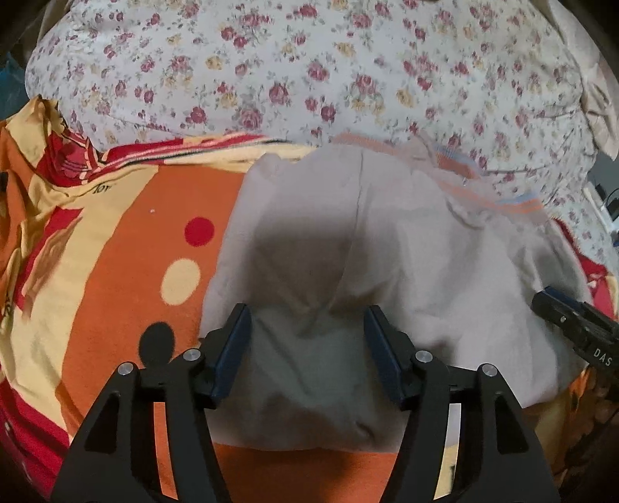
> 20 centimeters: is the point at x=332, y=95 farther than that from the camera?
Yes
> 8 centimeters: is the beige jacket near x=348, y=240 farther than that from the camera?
Yes
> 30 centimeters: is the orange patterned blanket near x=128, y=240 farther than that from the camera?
No
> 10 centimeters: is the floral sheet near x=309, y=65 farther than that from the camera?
Yes
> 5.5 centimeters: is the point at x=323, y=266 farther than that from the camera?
Yes
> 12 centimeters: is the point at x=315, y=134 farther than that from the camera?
Yes
